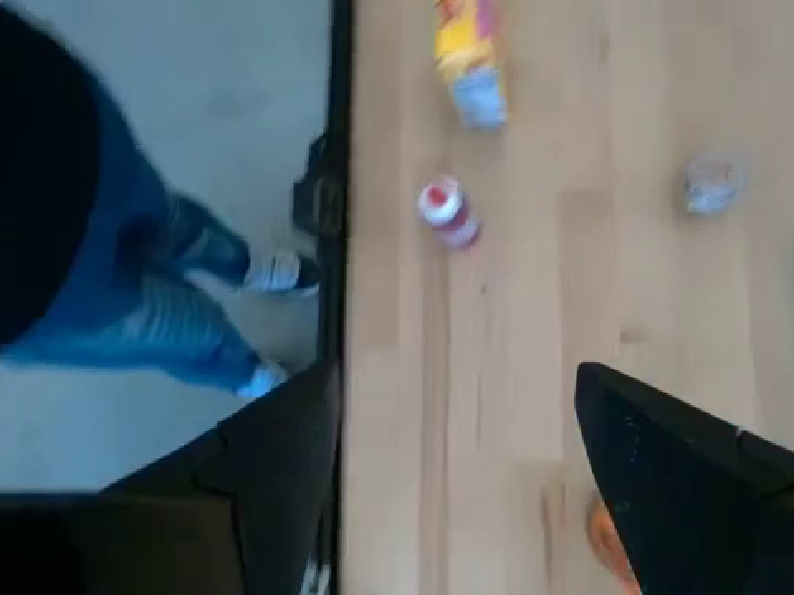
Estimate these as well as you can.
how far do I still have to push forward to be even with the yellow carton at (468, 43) 310 mm
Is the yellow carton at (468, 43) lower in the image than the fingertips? no
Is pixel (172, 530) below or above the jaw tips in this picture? below
